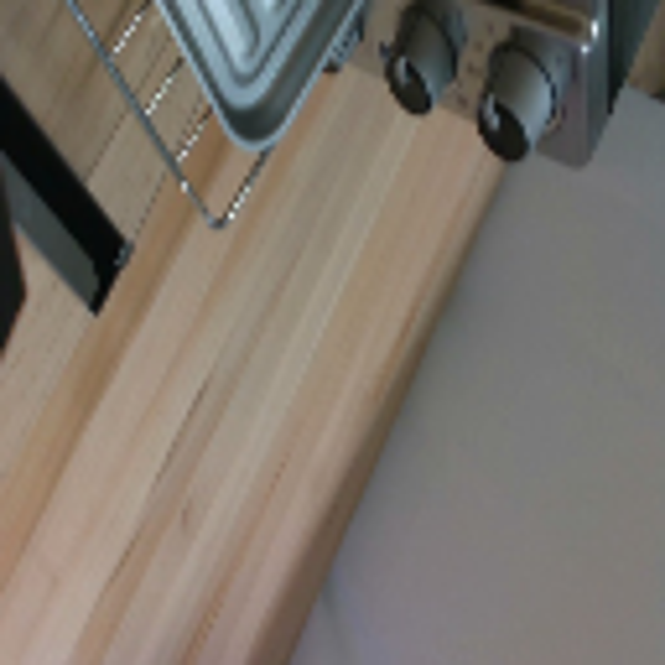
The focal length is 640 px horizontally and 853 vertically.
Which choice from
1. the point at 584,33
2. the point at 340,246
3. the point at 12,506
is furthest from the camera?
the point at 340,246

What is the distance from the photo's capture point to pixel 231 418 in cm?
49.3

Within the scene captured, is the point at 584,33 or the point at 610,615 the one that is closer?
the point at 584,33

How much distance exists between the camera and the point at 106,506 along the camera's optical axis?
421 mm

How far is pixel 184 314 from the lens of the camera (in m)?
0.430

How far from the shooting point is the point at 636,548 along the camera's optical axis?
0.608 m

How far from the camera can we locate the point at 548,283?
27.56 inches

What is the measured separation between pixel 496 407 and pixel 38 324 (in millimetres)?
467

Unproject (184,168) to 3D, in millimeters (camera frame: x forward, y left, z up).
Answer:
(397, 92, 75)

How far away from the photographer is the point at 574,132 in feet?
1.010

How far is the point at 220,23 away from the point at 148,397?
0.205 m

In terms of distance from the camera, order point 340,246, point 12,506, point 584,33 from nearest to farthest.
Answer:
point 584,33, point 12,506, point 340,246

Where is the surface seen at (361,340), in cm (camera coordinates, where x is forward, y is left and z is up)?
(60.6, -2.6, -0.7)

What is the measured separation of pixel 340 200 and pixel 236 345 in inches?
5.00

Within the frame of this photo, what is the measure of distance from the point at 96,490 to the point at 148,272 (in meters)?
0.110

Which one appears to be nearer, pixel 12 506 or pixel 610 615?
pixel 12 506

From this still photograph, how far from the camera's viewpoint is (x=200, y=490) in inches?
19.13

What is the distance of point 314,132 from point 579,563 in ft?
1.302

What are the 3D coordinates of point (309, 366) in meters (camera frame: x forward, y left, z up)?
(0.552, 0.021, -0.023)

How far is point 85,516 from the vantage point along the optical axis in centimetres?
41.0

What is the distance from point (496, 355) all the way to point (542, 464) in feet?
0.323

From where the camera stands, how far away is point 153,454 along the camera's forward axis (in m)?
0.440

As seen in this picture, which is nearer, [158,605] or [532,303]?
[158,605]
